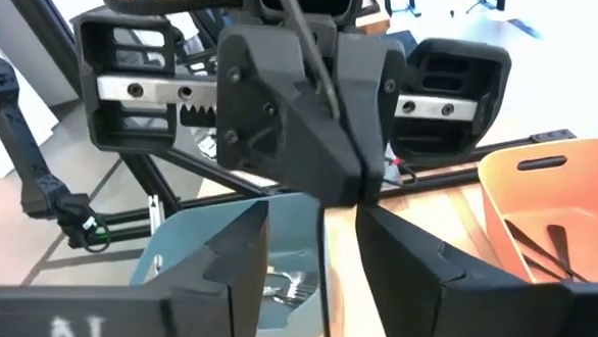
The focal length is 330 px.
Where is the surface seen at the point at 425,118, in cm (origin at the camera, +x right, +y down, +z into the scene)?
(6.4, -2.5, 17.0)

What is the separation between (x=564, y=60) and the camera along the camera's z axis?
2.292 m

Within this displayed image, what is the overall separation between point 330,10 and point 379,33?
4.585ft

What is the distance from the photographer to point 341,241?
0.561 metres

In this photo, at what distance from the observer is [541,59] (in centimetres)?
238.4

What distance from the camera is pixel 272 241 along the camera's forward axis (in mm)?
557

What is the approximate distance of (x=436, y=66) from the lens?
0.516 feet

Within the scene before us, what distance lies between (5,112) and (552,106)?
247.7cm

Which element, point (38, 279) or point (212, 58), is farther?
point (38, 279)

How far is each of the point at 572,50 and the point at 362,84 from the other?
306.8cm

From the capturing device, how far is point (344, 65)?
118 mm

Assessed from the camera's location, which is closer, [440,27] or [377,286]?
[377,286]

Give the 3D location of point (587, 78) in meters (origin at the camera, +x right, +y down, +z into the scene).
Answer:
(1.790, -0.561, 2.079)

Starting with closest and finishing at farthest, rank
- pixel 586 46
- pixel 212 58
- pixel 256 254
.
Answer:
pixel 256 254 < pixel 212 58 < pixel 586 46

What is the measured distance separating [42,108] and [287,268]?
443.6 centimetres

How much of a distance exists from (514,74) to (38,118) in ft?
15.238

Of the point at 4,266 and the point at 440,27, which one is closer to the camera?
the point at 4,266

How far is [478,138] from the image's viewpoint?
16.8 centimetres

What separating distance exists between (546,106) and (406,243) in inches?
94.94

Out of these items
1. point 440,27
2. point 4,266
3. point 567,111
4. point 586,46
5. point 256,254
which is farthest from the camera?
point 440,27

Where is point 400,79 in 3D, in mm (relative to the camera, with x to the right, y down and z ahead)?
(40, -36, 133)

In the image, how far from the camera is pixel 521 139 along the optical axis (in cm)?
61.8

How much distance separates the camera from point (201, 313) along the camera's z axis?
4.1cm
